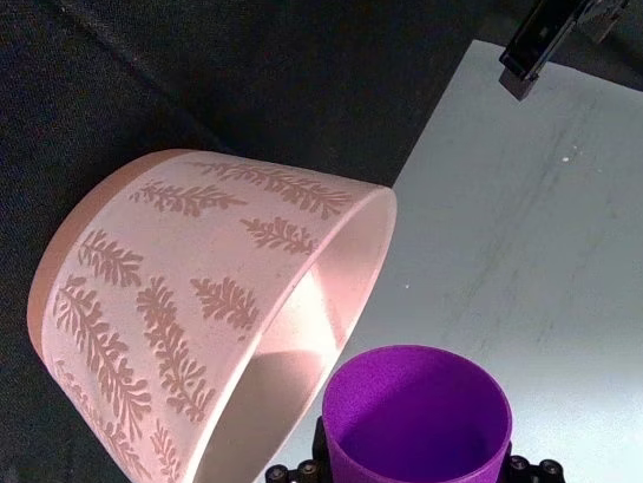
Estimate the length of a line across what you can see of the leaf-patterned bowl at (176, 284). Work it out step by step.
Real span ≈ 9.9 cm
Edge pixels: (96, 437), (294, 168)
Span in pixels = √((294 - 96)² + (437 - 168)²) = 334 px
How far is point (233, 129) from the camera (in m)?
0.191
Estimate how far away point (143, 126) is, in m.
0.146
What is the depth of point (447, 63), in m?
0.472
